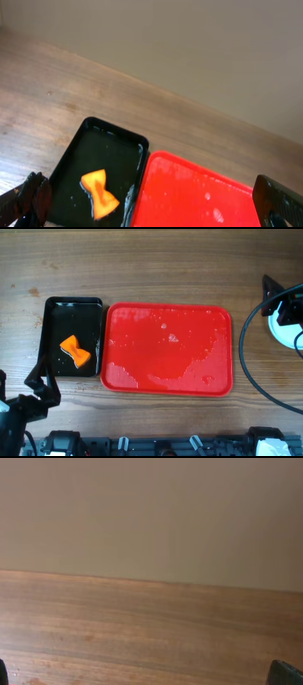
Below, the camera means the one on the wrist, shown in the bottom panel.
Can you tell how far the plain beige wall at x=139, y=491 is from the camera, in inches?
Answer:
approx. 21.0 inches
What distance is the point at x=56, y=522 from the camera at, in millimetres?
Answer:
approx. 597 millimetres
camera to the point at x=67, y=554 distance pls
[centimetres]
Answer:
approx. 65.8 centimetres
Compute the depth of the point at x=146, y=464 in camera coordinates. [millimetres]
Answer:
approx. 495 millimetres
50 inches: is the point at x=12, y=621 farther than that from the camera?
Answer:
no
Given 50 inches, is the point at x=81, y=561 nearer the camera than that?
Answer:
yes
